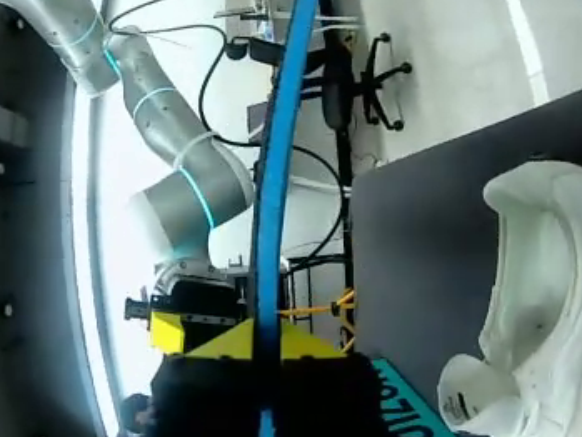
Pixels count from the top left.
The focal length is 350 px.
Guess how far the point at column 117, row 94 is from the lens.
The range from the camera to the point at column 117, row 94 is 3.09 meters.
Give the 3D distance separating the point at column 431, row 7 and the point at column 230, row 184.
distance from the point at column 431, row 7 to the point at column 230, row 184 is roughly 1.78 meters
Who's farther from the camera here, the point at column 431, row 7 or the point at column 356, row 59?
Of the point at column 431, row 7 and the point at column 356, row 59, the camera is farther from the point at column 356, row 59.
